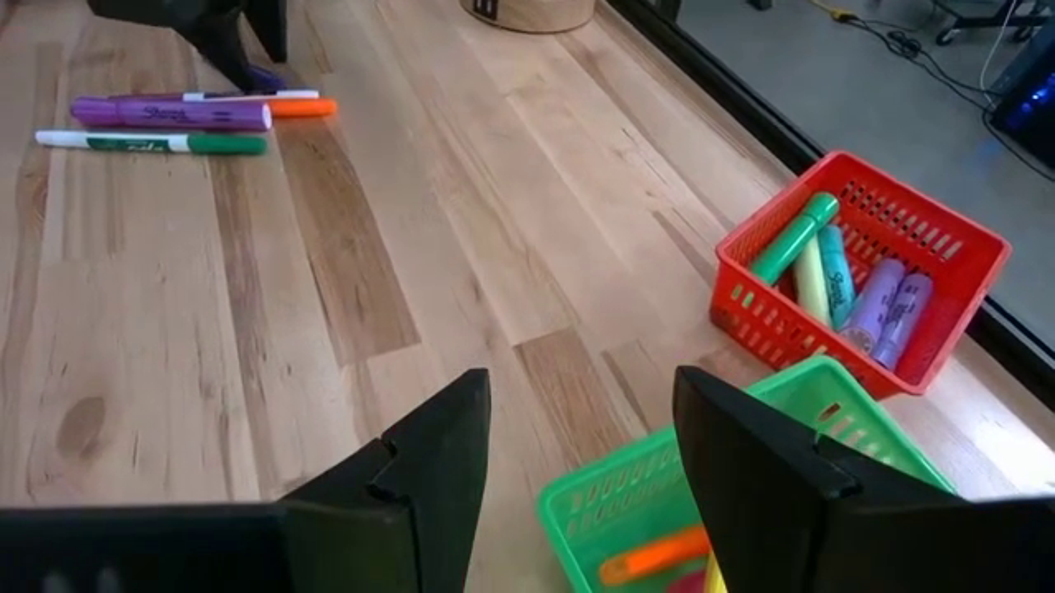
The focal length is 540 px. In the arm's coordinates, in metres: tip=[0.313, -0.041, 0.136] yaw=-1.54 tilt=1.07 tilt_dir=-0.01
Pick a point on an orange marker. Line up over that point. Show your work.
Orange marker: pixel (683, 546)
Where the gripper would land: (547, 530)
Offset right in the picture ≈ 0.058 m
Offset up in the picture ≈ 0.006 m (measured in the arm's xy plane; from this camera angle, the point appears below the landing spot)
Picture right, in the arm's axes = (cos(yaw), sin(yaw)) = (cos(-1.54), sin(-1.54)) = (0.031, -1.000)
Picture up, in the arm's axes = (-sin(yaw), cos(yaw)) = (1.000, 0.031)
Move = offset right × picture right + offset up × picture up = 0.058 × (0.031, -1.000) + 0.006 × (1.000, 0.031) = (0.008, -0.058) m
New position = tip + move = (0.313, -0.041) + (0.008, -0.058) = (0.321, -0.099) m
Length of the move = √(0.008² + (-0.058)²) = 0.059 m
Lined up already (within 0.02 m)? 0.059 ≥ 0.02, so no
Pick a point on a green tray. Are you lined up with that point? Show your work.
Green tray: pixel (620, 501)
Where the gripper would land: (547, 530)
Offset right in the picture ≈ 0.033 m
Offset up in the picture ≈ 0.022 m
Picture right, in the arm's axes = (cos(yaw), sin(yaw)) = (cos(-1.54), sin(-1.54)) = (0.031, -1.000)
Picture up, in the arm's axes = (-sin(yaw), cos(yaw)) = (1.000, 0.031)
Move = offset right × picture right + offset up × picture up = 0.033 × (0.031, -1.000) + 0.022 × (1.000, 0.031) = (0.023, -0.032) m
New position = tip + move = (0.313, -0.041) + (0.023, -0.032) = (0.336, -0.073) m
Length of the move = √(0.023² + (-0.032)²) = 0.039 m
Lined up (within 0.02 m)? 0.039 ≥ 0.02, so no
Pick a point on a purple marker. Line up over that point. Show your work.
Purple marker: pixel (101, 112)
Where the gripper would land: (547, 530)
Offset right in the picture ≈ -0.292 m
Offset up in the picture ≈ 0.262 m
Picture right, in the arm's axes = (cos(yaw), sin(yaw)) = (cos(-1.54), sin(-1.54)) = (0.031, -1.000)
Picture up, in the arm's axes = (-sin(yaw), cos(yaw)) = (1.000, 0.031)
Move = offset right × picture right + offset up × picture up = -0.292 × (0.031, -1.000) + 0.262 × (1.000, 0.031) = (0.253, 0.300) m
New position = tip + move = (0.313, -0.041) + (0.253, 0.300) = (0.566, 0.259) m
Length of the move = √(0.253² + 0.300²) = 0.392 m
Lined up already (within 0.02 m)? 0.392 ≥ 0.02, so no
